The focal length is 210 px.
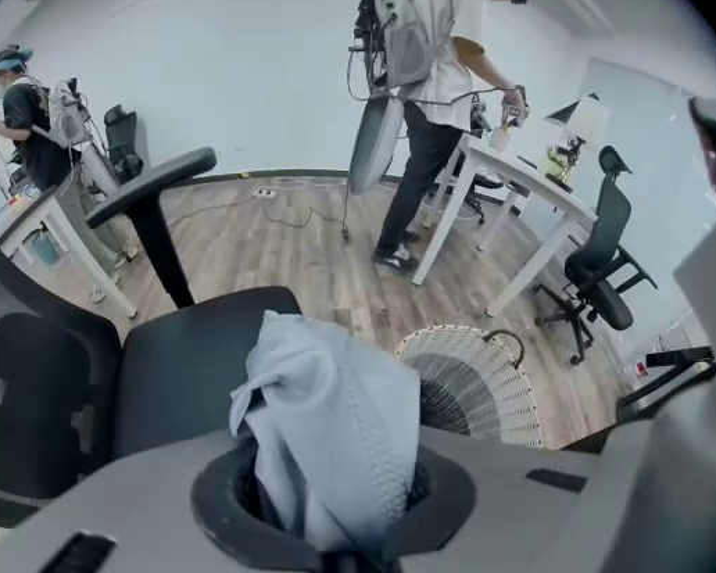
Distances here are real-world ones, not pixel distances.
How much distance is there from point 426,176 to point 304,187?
1.474 meters

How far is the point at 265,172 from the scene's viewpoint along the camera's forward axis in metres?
2.085

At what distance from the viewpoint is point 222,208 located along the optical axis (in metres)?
1.577

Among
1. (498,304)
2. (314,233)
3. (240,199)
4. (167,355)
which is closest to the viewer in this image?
(167,355)

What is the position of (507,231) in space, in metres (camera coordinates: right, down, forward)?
(1.675, -0.644, 2.151)

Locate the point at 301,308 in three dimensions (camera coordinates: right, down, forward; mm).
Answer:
(-272, 107, 991)

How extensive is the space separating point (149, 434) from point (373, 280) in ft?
3.733

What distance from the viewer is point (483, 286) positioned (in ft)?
4.497

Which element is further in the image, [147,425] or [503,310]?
[503,310]

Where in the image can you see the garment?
(333,418)

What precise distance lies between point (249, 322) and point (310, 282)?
74.2cm

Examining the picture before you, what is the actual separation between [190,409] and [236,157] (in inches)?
99.15

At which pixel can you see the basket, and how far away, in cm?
(472, 385), 62.2 cm

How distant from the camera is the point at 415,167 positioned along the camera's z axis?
86.4cm

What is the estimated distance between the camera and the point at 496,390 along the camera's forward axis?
0.542 meters

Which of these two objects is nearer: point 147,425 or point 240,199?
point 147,425

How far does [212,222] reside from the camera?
1420mm

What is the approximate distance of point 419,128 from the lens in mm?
763

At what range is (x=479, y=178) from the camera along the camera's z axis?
68.80 inches
